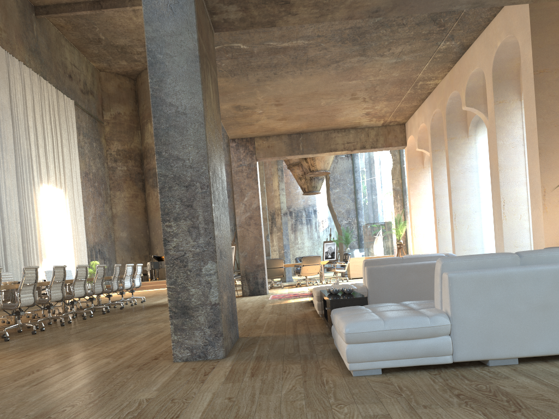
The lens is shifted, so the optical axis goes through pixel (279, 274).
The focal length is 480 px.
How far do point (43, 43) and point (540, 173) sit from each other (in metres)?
20.3

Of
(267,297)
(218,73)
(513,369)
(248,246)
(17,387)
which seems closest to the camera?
(513,369)

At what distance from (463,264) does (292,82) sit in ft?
20.1

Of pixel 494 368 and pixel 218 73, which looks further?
pixel 218 73

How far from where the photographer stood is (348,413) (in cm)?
238

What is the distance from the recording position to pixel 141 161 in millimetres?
26896

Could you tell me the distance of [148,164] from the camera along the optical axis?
2602cm

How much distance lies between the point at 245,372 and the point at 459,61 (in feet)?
22.6

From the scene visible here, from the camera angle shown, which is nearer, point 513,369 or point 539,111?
point 513,369

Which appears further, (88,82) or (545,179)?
(88,82)

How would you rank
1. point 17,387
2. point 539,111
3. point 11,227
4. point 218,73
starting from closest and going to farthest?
point 17,387 → point 539,111 → point 218,73 → point 11,227

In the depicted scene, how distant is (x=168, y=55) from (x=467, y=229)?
6.55m

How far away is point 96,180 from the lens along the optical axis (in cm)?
2368

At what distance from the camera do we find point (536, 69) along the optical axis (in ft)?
18.5

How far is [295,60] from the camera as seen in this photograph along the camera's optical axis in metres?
7.39

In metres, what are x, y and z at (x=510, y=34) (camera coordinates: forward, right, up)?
(6.12, 2.95, 3.06)

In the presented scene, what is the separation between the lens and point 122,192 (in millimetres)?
25765

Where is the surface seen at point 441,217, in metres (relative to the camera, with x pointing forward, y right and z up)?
(9.75, 3.29, 1.16)

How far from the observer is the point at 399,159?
15.7m

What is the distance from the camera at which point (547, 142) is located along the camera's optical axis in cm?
567

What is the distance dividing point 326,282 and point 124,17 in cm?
1465

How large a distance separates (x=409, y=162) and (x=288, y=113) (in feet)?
11.3

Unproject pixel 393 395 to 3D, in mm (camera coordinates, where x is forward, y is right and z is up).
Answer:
(2614, 623, -662)
